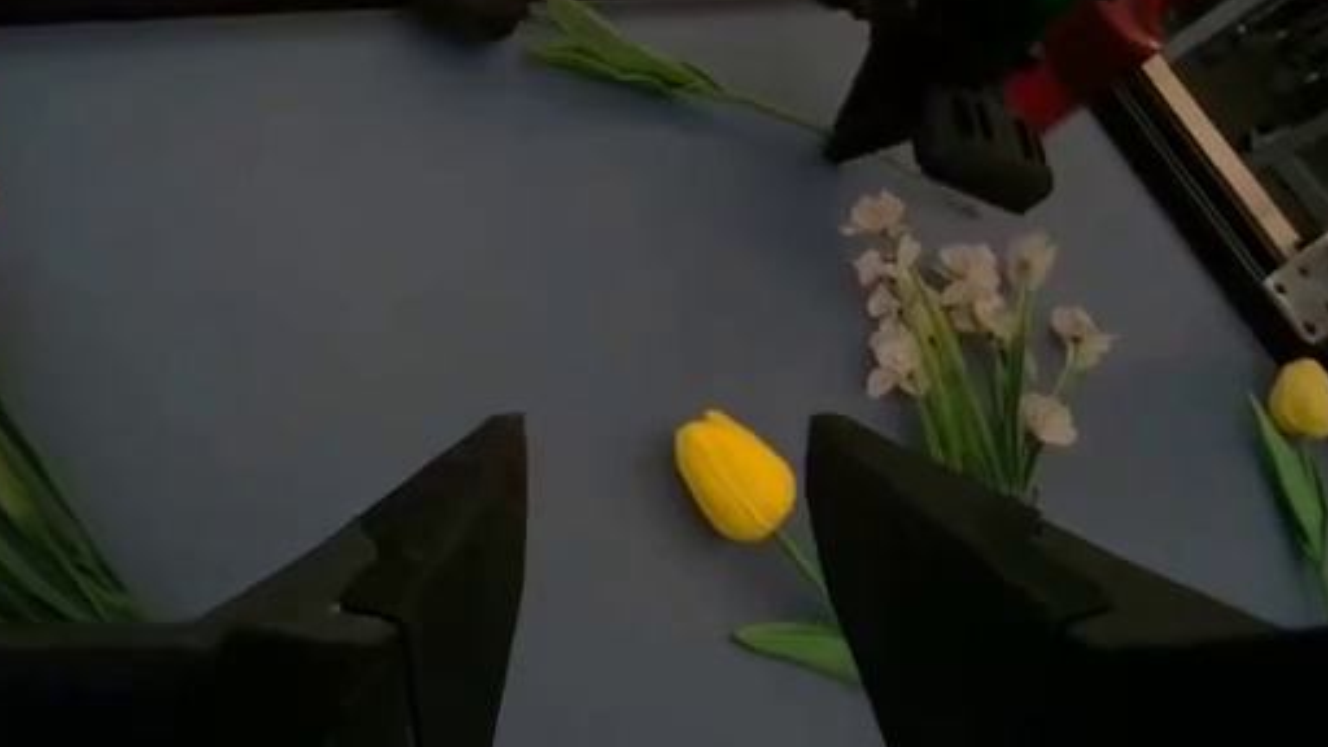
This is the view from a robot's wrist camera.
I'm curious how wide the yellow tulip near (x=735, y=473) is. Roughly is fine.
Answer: 0.03 meters
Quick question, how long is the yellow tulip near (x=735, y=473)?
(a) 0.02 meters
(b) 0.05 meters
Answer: b
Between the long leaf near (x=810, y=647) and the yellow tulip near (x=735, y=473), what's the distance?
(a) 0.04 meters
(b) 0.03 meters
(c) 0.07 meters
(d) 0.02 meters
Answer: c
